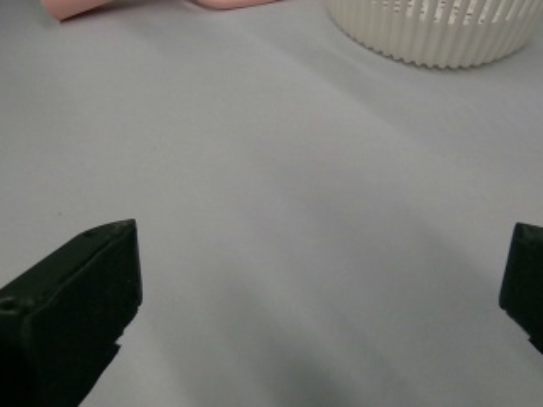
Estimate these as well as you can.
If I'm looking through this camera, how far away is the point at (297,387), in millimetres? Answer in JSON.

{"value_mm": 135}

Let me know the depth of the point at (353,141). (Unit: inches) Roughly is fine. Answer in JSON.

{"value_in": 8}

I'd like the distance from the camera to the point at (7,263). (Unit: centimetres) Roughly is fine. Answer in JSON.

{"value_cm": 18}

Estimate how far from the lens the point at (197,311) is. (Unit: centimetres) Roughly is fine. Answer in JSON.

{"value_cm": 16}

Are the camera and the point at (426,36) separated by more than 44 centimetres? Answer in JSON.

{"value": false}

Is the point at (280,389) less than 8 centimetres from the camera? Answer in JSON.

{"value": false}

